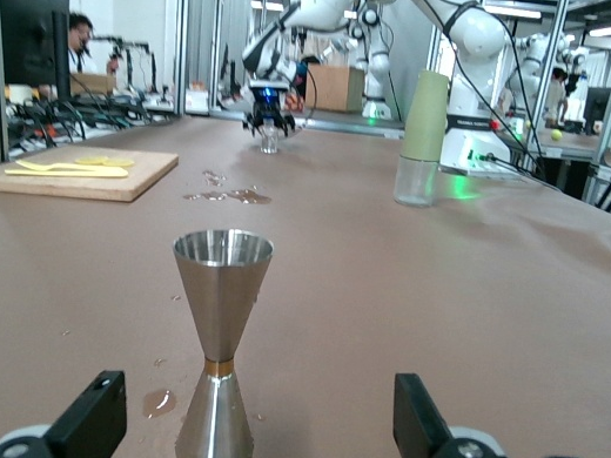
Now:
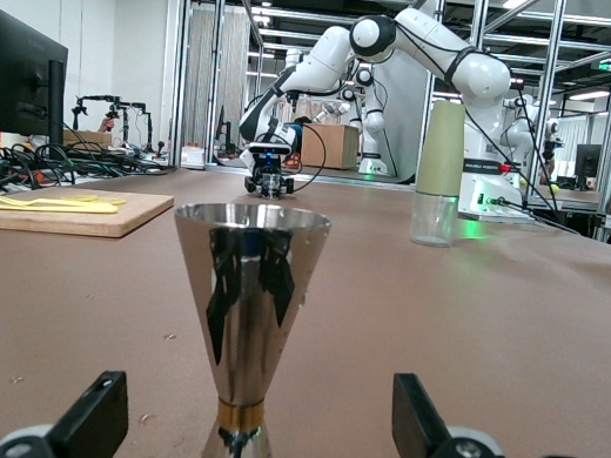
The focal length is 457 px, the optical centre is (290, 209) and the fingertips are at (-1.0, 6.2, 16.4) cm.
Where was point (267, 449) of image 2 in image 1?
[236, 387]
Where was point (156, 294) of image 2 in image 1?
[164, 258]
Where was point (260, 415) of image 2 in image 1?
[231, 366]
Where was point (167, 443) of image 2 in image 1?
[174, 379]
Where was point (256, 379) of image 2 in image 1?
[228, 345]
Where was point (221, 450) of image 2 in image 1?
[207, 386]
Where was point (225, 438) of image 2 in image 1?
[209, 379]
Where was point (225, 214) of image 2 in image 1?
[206, 246]
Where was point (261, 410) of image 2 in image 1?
[232, 364]
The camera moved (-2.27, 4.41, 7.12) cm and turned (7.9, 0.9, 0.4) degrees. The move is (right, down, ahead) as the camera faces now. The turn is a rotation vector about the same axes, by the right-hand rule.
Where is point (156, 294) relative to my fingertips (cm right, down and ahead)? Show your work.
Same point in image 1: (164, 258)
Lens distortion: small
Without the rotation = (164, 258) rotated by (-7.9, -0.9, -0.4) degrees = (154, 324)
Parallax in y = 324 - 294 = 30 px
Pixels from centre = 324 - 209 = 115 px
Depth = (focal length × move down - pixels from centre × move ahead) / parallax = (457 × 4.41 - 115 × 7.12) / 30 = (2015.37 - 818.8) / 30 = 1196.57 / 30 = 39.9 cm
Right of the camera = (x - centre x) × depth / focal length = (156 - 290) × 39.9 / 457 = -11.7 cm
Down from the camera = (y - centre y) × depth / focal length = (294 - 209) × 39.9 / 457 = 7.4 cm
Offset = (right, down, depth) - fingertips = (-11.7, 7.4, 39.9) - (-1.0, 6.2, 16.4) = (-10.7, 1.2, 23.5) cm
Between the fingers? no
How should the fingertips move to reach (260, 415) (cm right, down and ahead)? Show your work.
Same point in image 1: (231, 366)
Lens distortion: small
Without the rotation = (231, 366) rotated by (-7.9, -0.9, -0.4) degrees = (221, 441)
Parallax in x = 221 - 260 = -39 px
Pixels from centre = 221 - 290 = -69 px
Depth = (focal length × move right - pixels from centre × move ahead) / parallax = (457 × (-2.27) - (-69) × 7.12) / (-39) = (-1037.39 - (-491.28)) / (-39) = -546.11 / (-39) = 14.0 cm
Right of the camera = (x - centre x) × depth / focal length = (260 - 290) × 14.0 / 457 = -0.9 cm
Down from the camera = (y - centre y) × depth / focal length = (415 - 209) × 14.0 / 457 = 6.3 cm
Offset = (right, down, depth) - fingertips = (-0.9, 6.3, 14.0) - (-1.0, 6.2, 16.4) = (0.1, 0.1, -2.4) cm
Between the fingers? yes
